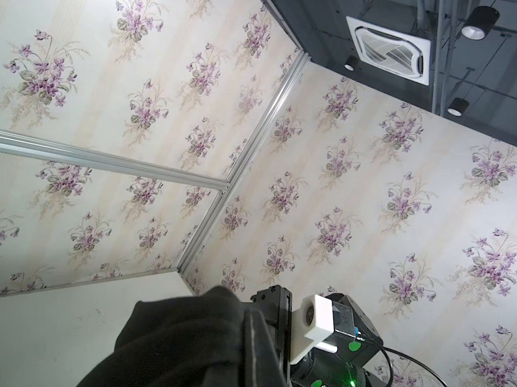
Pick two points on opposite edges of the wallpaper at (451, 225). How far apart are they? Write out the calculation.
True span ~ 57.1 cm
Edges: (401, 350), (488, 137)
Span in pixels = sqrt((488 - 401)**2 + (350 - 137)**2) = 230 px
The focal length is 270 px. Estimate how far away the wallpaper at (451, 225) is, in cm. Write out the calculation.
Depth = focal length * true span / span in pixels = 270 * 57.1 / 230 = 67.0 cm
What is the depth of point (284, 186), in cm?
98.2
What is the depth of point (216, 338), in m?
0.088
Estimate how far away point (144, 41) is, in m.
0.645
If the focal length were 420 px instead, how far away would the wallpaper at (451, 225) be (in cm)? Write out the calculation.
Depth = focal length * true span / span in pixels = 420 * 57.1 / 230 = 104.3 cm
